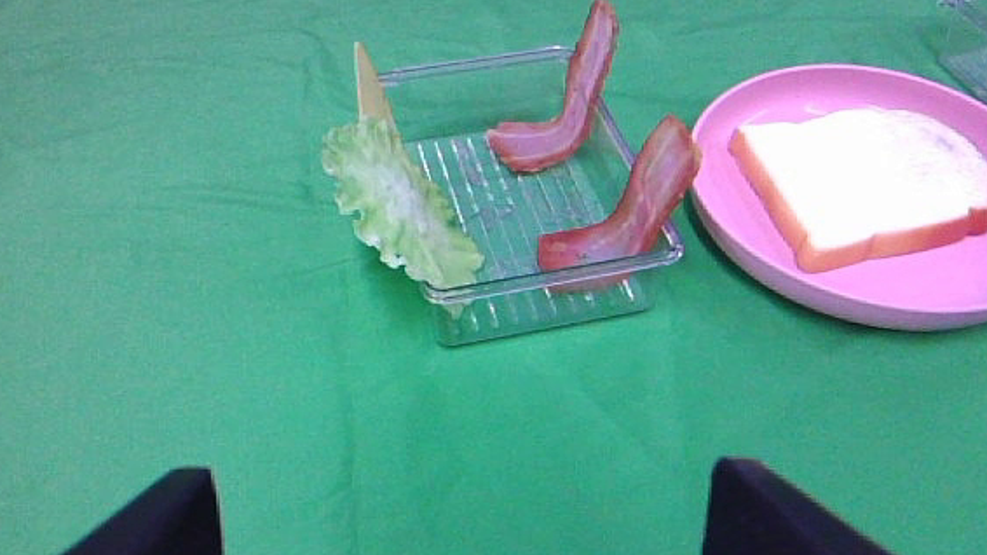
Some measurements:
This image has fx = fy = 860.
Q: Give the bread's location relative to the fingertip point as (x, y, z) in cm; axes follow the camera with x right, y down, z forward.
A: (22.5, -9.4, 37.1)
Q: Determine where the lettuce lies with respect to the gripper's fingertips, reporting x, y, z in cm with camera axes x right, y down, z forward.
A: (-2.7, -7.2, 31.4)
